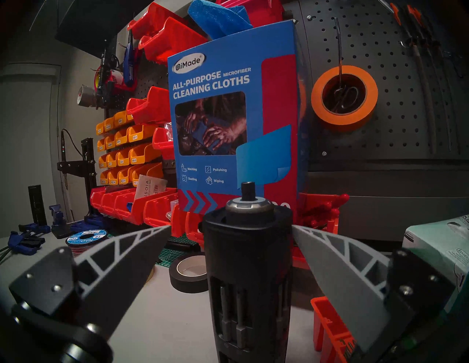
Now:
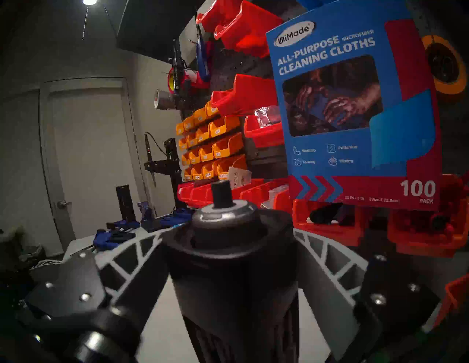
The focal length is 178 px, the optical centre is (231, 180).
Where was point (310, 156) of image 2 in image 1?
[193, 174]
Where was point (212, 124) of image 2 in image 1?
[131, 128]
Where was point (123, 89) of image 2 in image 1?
[56, 77]
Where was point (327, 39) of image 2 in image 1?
[212, 73]
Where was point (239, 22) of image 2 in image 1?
[160, 37]
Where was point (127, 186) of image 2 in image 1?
[39, 186]
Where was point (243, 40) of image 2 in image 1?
[163, 54]
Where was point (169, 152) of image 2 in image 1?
[85, 152]
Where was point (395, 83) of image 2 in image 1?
[259, 118]
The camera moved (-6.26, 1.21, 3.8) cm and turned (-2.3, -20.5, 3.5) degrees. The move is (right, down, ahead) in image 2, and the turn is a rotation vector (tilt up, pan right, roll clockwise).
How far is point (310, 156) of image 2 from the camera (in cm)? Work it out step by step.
Match in image 1: (193, 174)
Lens distortion: small
Without the rotation = (193, 174) rotated by (2.3, 20.5, -3.5) degrees = (257, 167)
Parallax in x = 257 - 310 = -53 px
Pixels from centre = 257 - 231 = 26 px
Depth = (focal length * move right - pixels from centre * move ahead) / parallax = (178 * (-6.26) - 26 * 3.8) / (-53) = (-1114.28 - 98.8) / (-53) = -1213.08 / (-53) = 22.9 cm
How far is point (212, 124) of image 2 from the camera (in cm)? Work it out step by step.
Match in image 1: (131, 128)
Lens distortion: too large to triangulate
Estimated depth: about 63.0 cm
